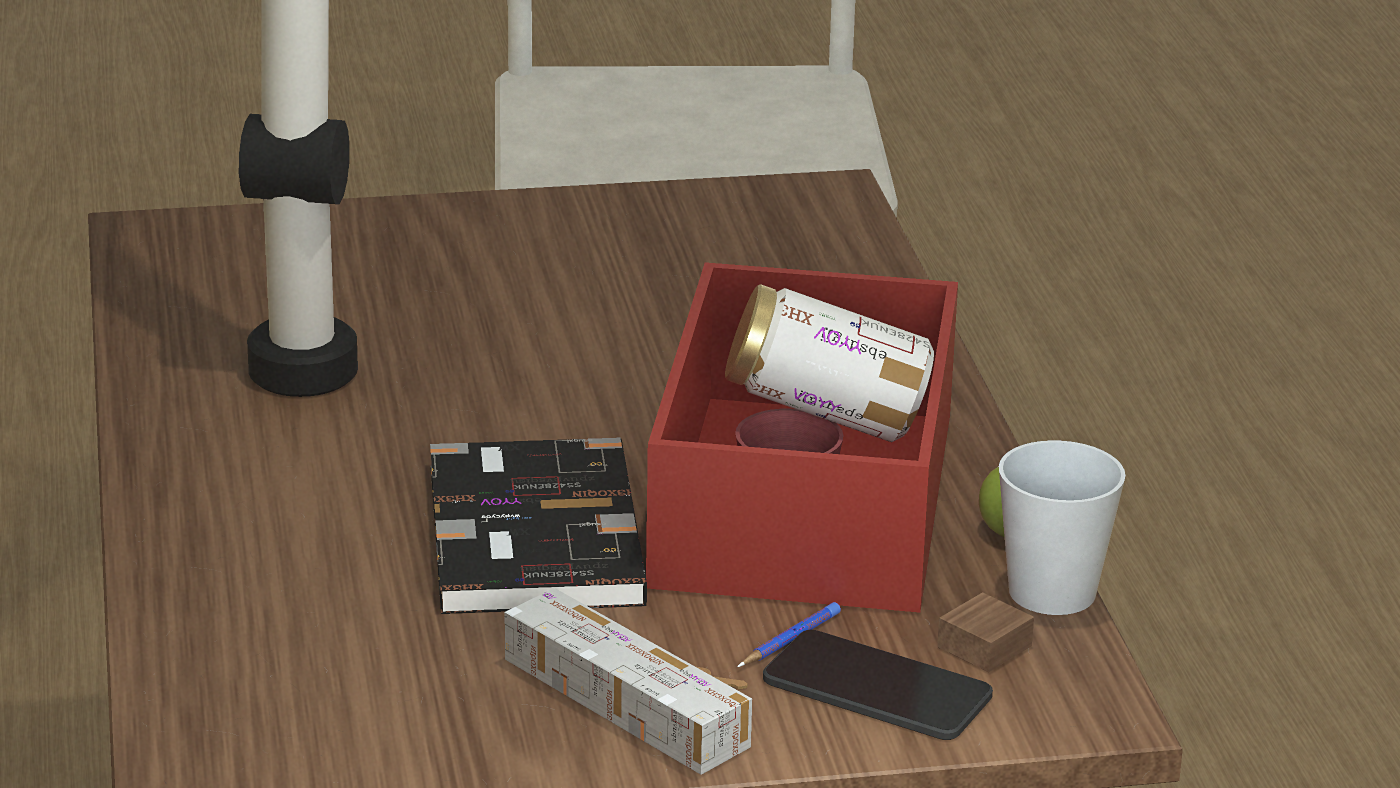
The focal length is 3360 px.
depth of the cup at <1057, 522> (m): 2.37
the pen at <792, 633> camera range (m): 2.38
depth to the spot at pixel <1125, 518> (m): 3.98
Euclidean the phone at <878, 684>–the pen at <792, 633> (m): 0.09
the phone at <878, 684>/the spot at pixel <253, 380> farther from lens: spot at pixel <253, 380>
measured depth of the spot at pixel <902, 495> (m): 2.38
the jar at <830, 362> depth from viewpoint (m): 2.45
